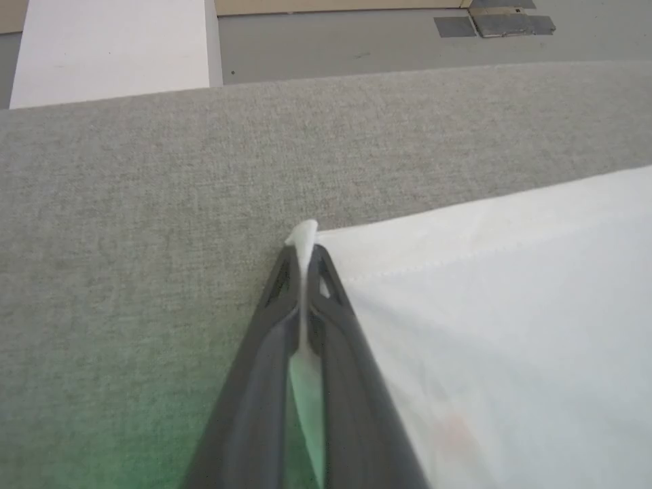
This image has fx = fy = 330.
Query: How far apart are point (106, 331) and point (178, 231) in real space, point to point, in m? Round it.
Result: Approximately 0.04 m
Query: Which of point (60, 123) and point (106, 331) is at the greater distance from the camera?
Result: Point (60, 123)
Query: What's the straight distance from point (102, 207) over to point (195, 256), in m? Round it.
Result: Approximately 0.04 m
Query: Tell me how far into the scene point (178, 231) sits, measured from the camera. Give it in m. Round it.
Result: Approximately 0.10 m
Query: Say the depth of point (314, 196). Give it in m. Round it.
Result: Approximately 0.11 m
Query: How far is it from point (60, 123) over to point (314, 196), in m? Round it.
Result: Approximately 0.10 m
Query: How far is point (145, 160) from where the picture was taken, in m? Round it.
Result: Approximately 0.11 m
